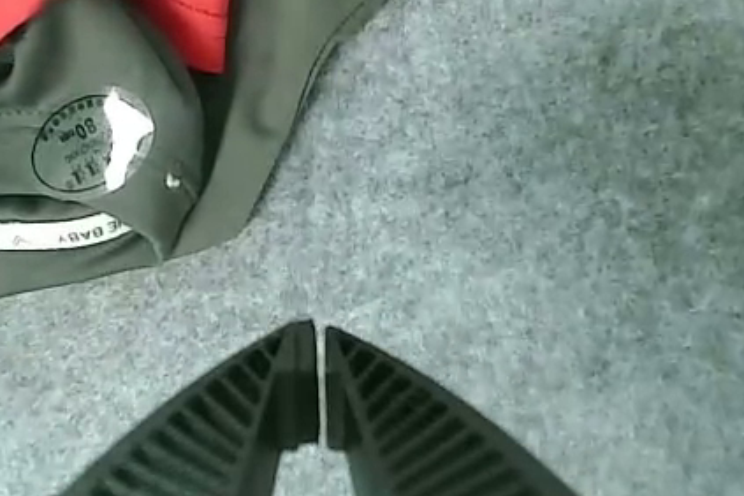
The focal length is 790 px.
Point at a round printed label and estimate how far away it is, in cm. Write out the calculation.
Location: (90, 146)
Edges: (34, 145), (152, 138)
Size in pixels = sqrt((152 - 34)^2 + (145 - 138)^2) = 118 px
Physical size: about 3.0 cm
Depth = focal length * physical size / size in pixels = 790 * 3.0 / 118 = 20.1 cm
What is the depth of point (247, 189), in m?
0.220
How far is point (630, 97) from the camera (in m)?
0.220
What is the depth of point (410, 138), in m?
0.226
